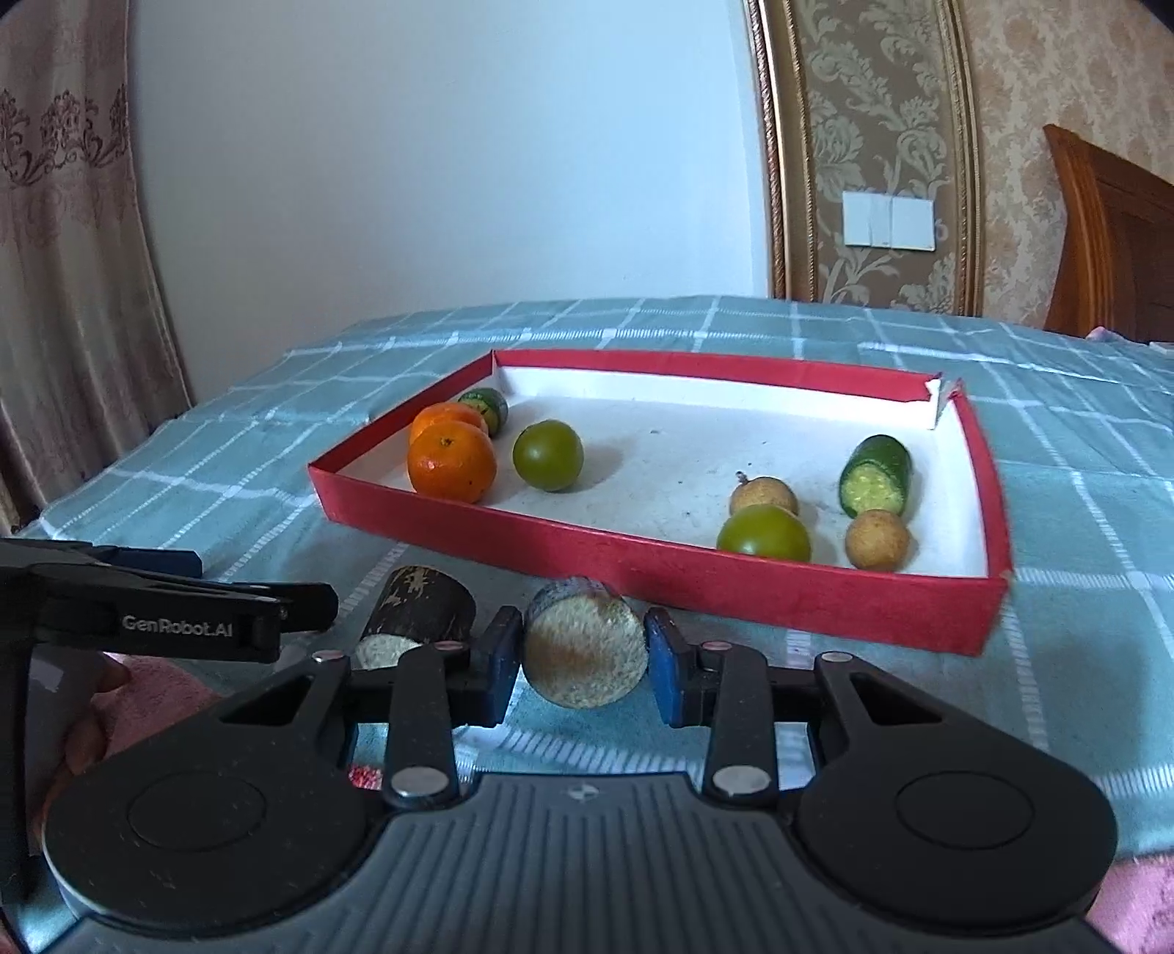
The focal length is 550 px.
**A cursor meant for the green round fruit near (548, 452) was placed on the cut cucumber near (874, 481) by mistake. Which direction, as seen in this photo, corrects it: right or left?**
left

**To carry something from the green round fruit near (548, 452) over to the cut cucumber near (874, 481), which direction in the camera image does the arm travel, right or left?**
right

